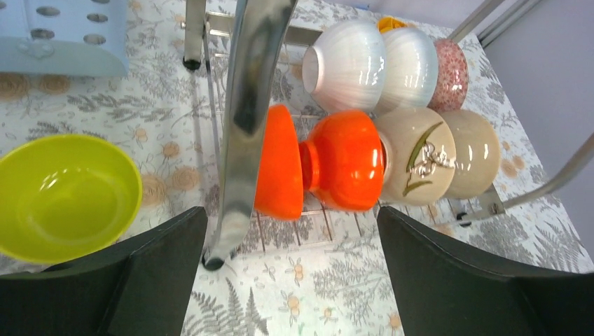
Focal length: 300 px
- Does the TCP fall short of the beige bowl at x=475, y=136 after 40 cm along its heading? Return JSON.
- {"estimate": false}
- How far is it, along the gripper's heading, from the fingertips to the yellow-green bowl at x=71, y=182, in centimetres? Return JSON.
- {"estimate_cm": 9.4}
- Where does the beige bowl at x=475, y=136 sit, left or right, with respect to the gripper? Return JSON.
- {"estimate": "right"}
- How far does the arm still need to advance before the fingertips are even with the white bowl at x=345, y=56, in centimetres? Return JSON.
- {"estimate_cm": 22.1}
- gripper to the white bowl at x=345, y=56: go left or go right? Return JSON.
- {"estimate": "right"}
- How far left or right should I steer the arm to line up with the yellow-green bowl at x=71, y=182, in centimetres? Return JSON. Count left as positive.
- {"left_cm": 21.7}
